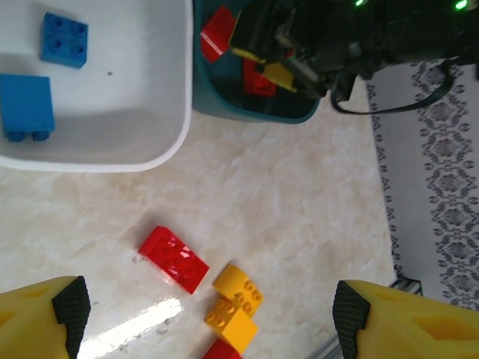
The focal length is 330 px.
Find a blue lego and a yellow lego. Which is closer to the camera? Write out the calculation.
Blue lego: pixel (64, 35), depth ≈ 24.7 cm
Yellow lego: pixel (227, 319), depth ≈ 32.0 cm
Comparison: 24.7 < 32.0
Answer: blue lego
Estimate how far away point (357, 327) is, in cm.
8.1
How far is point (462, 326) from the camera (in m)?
0.067
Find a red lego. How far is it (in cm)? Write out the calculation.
Position in the image: (163, 247)
Edges: (164, 272), (185, 245)
Span in pixels = √((185 - 164)² + (272 - 245)²) = 34 px
Physical span ≈ 3.0 cm
Distance = focal length · physical span / span in pixels = 330 · 3.0 / 34 = 29.1 cm
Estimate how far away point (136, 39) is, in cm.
30.1
